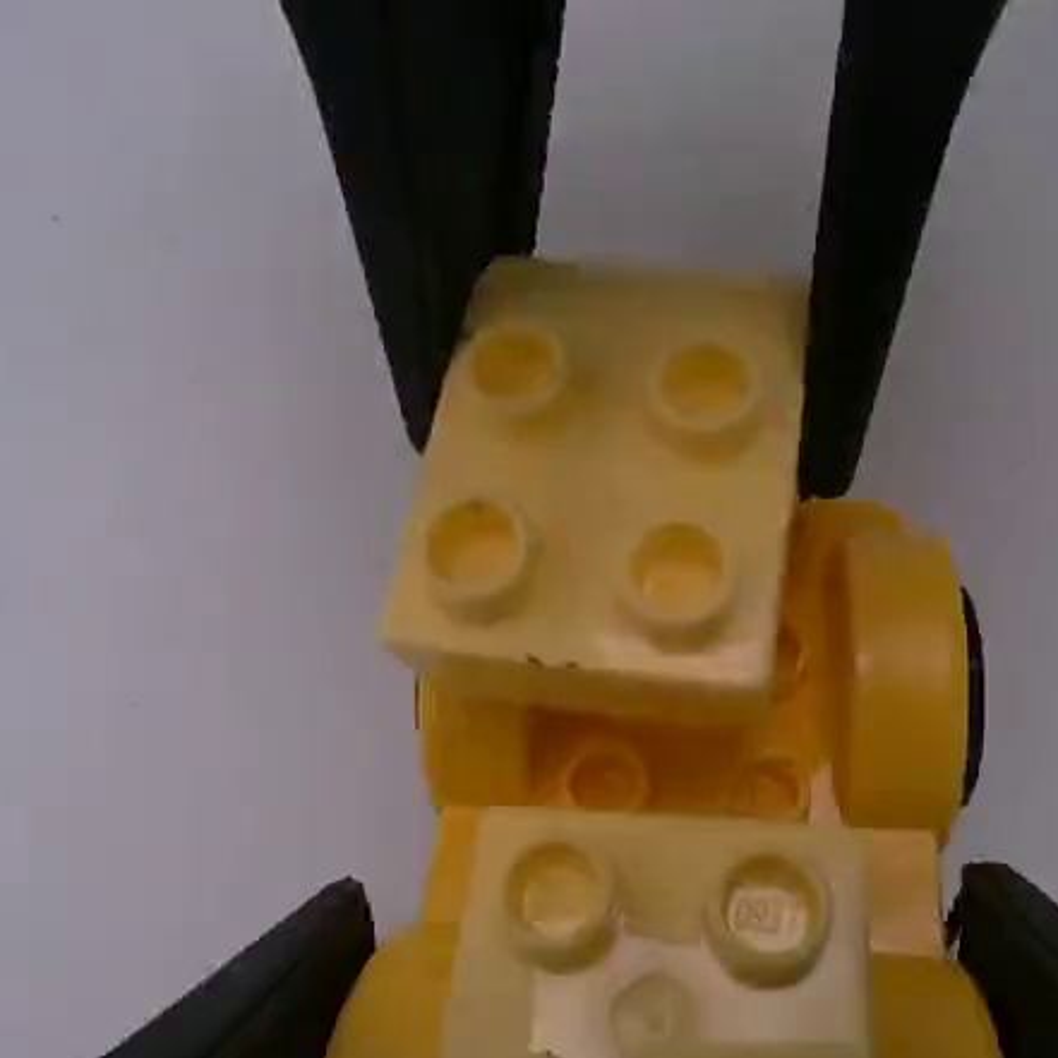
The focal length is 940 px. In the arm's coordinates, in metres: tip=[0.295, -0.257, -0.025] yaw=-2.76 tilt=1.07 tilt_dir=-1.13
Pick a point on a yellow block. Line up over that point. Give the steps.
Yellow block: at (598, 540)
Spot straight below the gripper: (668, 924)
Offset right in the picture ≈ -0.001 m
Offset up in the picture ≈ 0.020 m
Picture right, in the arm's axes = (cos(yaw), sin(yaw)) = (cos(-2.76), sin(-2.76)) = (-0.928, -0.372)
Picture up, in the arm's axes = (-sin(yaw), cos(yaw)) = (0.372, -0.928)
Move = offset right × picture right + offset up × picture up = -0.001 × (-0.928, -0.372) + 0.020 × (0.372, -0.928) = (0.008, -0.018) m
Goal = tip + move = (0.295, -0.257) + (0.008, -0.018) = (0.303, -0.275) m
Length of the move = √(0.008² + (-0.018)²) = 0.01970 m
Lined up to begin with (within 0.02 m)? 0.01970 < 0.02, so yes
